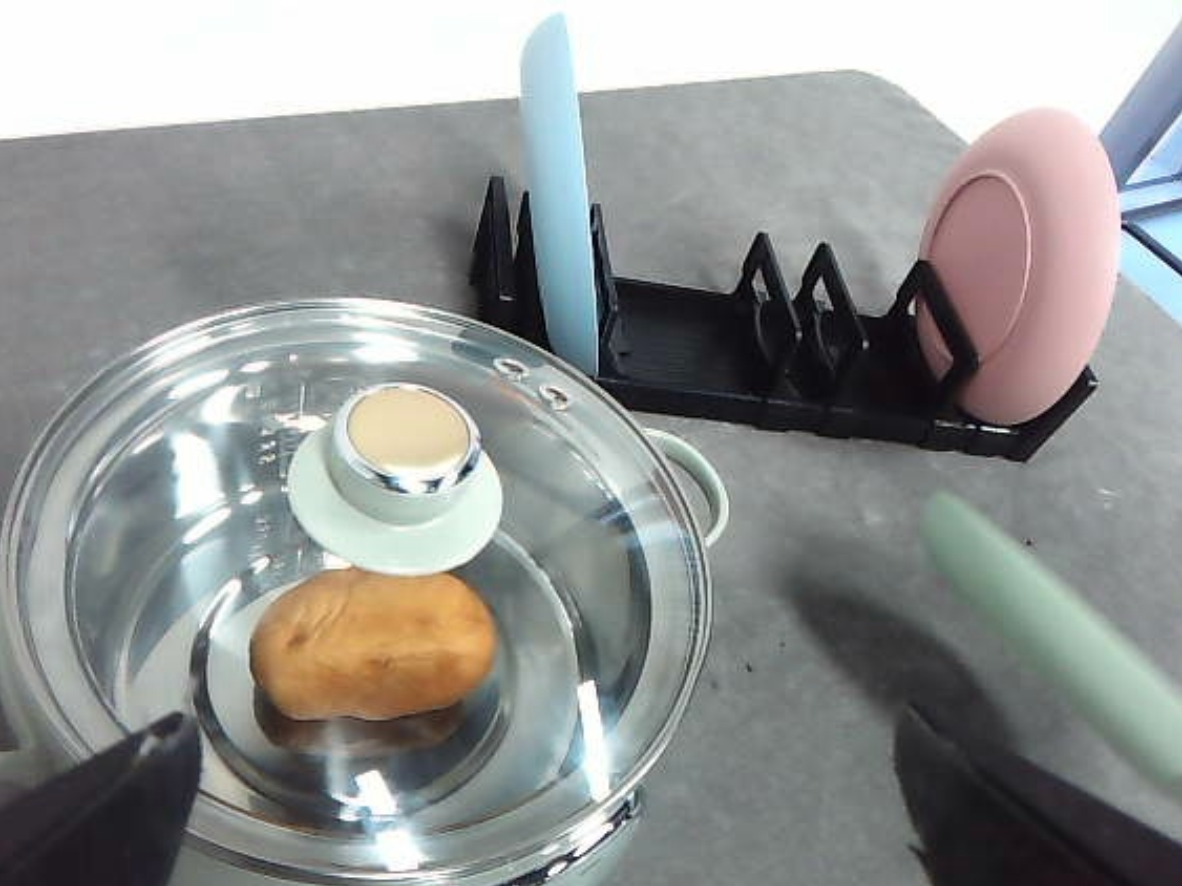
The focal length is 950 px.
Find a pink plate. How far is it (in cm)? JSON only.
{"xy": [1021, 261], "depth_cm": 57.1}
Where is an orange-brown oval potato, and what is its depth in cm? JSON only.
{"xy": [370, 645], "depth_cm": 35.9}
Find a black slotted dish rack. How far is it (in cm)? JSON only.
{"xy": [786, 368], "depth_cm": 61.3}
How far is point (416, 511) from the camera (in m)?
0.297
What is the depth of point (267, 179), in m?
0.678
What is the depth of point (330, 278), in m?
0.629
